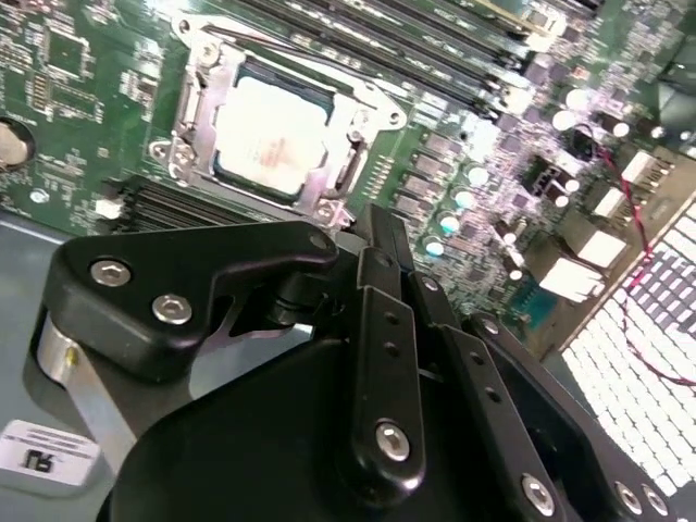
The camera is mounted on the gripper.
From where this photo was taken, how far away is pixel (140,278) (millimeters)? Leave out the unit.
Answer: 75
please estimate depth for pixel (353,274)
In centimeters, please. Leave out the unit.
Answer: 11.7
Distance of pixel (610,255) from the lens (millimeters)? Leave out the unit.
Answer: 189
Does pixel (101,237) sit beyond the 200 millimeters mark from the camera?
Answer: no
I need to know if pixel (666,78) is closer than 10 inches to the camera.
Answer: yes
